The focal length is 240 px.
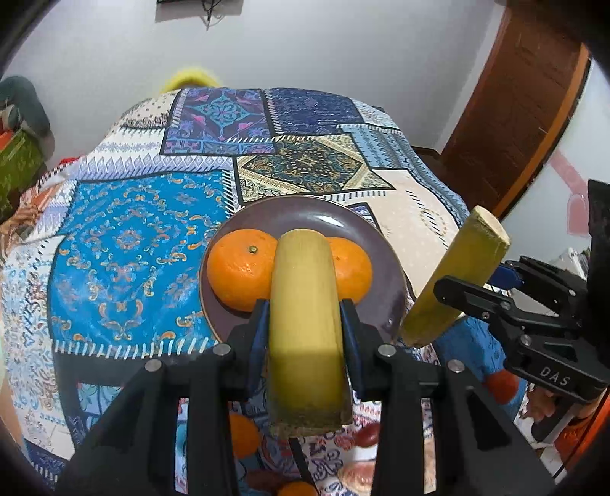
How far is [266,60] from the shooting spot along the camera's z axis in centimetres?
91.0

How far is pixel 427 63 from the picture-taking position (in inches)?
43.71

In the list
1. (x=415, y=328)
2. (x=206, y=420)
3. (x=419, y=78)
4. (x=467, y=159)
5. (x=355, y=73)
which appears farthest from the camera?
(x=467, y=159)

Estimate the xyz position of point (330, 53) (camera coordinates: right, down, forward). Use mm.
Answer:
(135, -1057, 969)

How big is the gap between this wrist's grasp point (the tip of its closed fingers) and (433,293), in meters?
0.081

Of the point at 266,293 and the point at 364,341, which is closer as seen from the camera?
the point at 364,341

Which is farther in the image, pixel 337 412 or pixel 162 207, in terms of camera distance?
pixel 162 207

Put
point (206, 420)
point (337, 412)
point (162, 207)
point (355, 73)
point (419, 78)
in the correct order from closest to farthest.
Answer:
point (206, 420) → point (337, 412) → point (162, 207) → point (355, 73) → point (419, 78)

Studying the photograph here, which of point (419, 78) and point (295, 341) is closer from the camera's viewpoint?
point (295, 341)

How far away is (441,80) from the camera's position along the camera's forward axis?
49.44 inches

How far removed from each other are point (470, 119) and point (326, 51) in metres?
1.382

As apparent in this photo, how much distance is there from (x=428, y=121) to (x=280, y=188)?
76.40 inches

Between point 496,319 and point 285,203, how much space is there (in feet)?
0.735

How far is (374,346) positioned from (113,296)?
0.736 ft

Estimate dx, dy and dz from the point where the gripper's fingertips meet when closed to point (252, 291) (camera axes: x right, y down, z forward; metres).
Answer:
(-0.038, -0.002, 0.032)

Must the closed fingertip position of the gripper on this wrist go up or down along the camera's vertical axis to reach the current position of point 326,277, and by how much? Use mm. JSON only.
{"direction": "up", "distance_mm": 19}

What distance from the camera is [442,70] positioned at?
3.849ft

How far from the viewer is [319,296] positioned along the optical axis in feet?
0.352

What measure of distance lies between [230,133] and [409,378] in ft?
1.442

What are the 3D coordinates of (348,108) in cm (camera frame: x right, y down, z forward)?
(10.0, -32.7, 48.5)

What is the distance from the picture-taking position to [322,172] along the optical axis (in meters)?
0.365

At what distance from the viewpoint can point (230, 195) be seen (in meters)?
0.291

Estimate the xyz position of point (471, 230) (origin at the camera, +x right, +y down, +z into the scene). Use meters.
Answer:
(0.094, -0.009, 0.110)

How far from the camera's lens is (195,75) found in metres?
0.834

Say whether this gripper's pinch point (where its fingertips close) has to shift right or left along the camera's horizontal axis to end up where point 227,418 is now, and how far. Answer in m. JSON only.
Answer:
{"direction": "left", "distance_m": 0.023}

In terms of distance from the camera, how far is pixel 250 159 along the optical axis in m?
0.359

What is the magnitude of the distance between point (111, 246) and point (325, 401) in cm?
24.5
